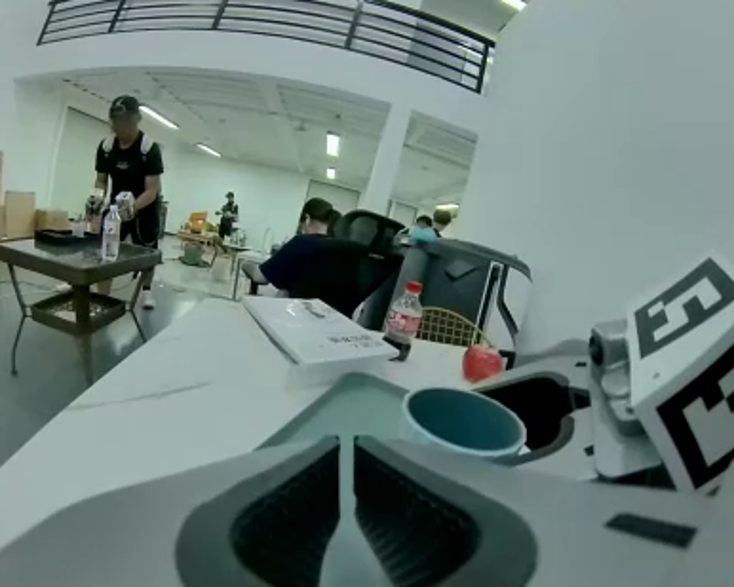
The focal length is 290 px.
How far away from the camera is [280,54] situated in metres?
2.308

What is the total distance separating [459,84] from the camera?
263.1cm

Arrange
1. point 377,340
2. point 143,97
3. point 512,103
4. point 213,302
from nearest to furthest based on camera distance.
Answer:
1. point 377,340
2. point 213,302
3. point 512,103
4. point 143,97

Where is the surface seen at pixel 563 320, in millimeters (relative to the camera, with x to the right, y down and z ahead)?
(1034, 136, 1364)

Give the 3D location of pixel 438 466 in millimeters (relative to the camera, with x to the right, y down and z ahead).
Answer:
(23, 55, 82)

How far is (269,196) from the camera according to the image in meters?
4.574

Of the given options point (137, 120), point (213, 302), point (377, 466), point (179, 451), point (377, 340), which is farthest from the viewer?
point (137, 120)

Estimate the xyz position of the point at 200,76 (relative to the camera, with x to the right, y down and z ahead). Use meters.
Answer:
(-1.859, -2.527, 2.517)

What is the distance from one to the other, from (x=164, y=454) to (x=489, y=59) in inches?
161.06

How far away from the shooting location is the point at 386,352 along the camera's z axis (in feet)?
1.522

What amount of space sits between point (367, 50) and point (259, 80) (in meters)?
1.185

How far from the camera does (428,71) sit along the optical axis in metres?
2.599

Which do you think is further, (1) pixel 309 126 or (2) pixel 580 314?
(1) pixel 309 126

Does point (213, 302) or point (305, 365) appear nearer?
point (305, 365)

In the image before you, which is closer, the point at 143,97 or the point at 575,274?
the point at 575,274

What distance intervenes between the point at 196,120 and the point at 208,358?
5.443 meters

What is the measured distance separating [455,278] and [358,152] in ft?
12.634

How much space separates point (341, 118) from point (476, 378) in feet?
12.897

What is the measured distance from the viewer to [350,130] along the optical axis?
149.76 inches

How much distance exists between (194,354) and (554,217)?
1.908m

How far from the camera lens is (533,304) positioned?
160.1cm

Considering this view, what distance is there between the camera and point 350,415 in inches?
13.73

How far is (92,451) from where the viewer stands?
163 mm
